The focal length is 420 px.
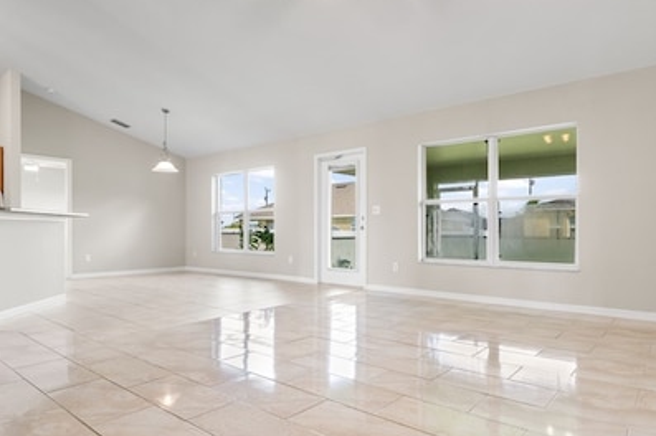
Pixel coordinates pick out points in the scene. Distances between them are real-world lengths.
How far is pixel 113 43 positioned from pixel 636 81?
5.86 m

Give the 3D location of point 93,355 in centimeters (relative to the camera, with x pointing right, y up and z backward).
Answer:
(-160, -95, -287)

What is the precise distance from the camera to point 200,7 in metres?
4.33

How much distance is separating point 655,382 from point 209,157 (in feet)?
26.5

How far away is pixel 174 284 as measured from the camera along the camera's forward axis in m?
6.77

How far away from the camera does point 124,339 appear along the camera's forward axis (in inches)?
130

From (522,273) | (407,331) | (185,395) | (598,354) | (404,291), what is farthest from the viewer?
(404,291)

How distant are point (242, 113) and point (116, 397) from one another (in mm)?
5175

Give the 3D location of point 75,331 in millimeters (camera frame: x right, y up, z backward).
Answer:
(-2166, -977, -3608)

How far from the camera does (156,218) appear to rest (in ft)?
29.1

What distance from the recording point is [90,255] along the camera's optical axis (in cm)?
789

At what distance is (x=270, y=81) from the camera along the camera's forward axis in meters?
5.58

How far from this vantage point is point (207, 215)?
8.82 m

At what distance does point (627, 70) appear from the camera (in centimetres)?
414

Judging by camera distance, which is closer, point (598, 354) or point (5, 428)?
point (5, 428)

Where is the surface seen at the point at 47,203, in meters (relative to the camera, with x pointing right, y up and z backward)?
(-4.94, 0.23, -7.50)

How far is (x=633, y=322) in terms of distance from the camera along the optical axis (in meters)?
3.89

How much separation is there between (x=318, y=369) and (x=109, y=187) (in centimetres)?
716

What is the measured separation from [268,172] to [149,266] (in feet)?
10.7

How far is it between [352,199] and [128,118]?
441cm

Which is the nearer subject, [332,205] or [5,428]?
[5,428]

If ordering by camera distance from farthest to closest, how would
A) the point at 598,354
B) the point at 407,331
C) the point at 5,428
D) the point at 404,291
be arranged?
1. the point at 404,291
2. the point at 407,331
3. the point at 598,354
4. the point at 5,428

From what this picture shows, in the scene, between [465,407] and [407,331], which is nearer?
[465,407]
